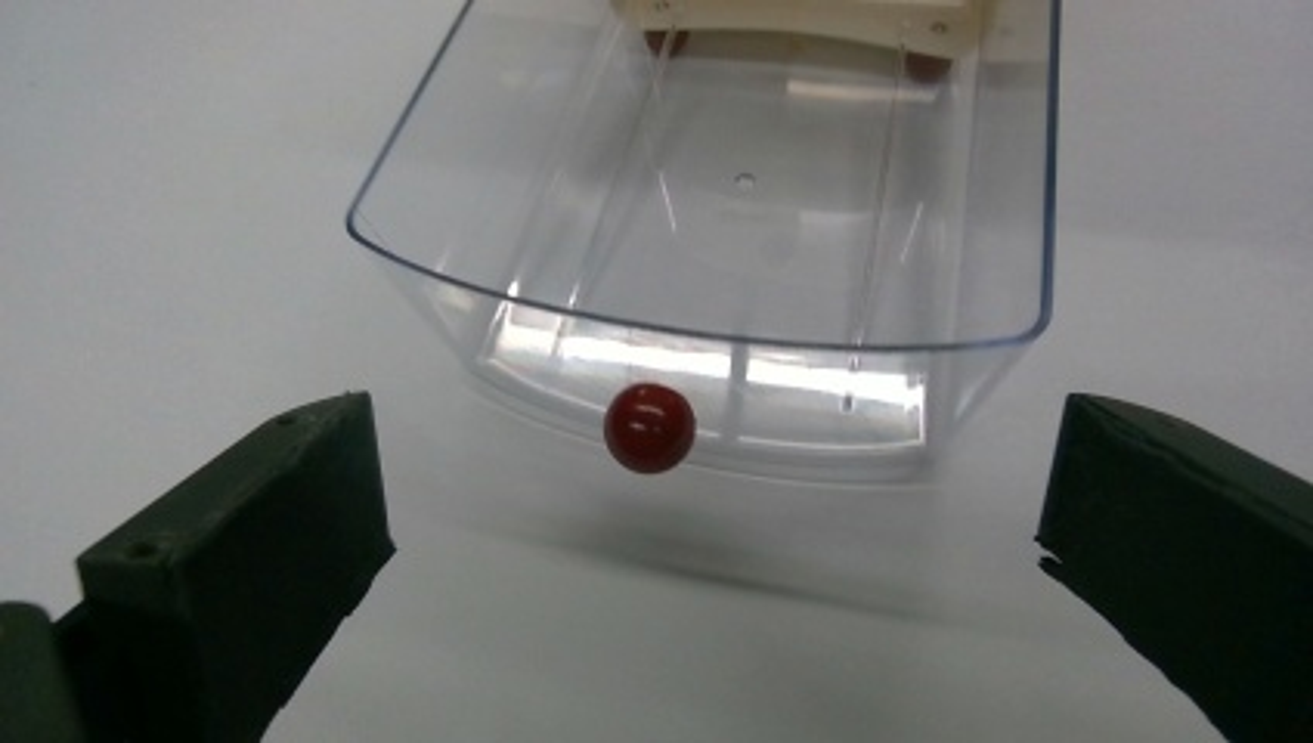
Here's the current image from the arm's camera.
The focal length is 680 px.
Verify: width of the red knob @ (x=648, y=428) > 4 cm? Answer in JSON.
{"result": false}
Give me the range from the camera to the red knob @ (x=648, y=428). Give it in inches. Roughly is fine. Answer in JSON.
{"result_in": 5}
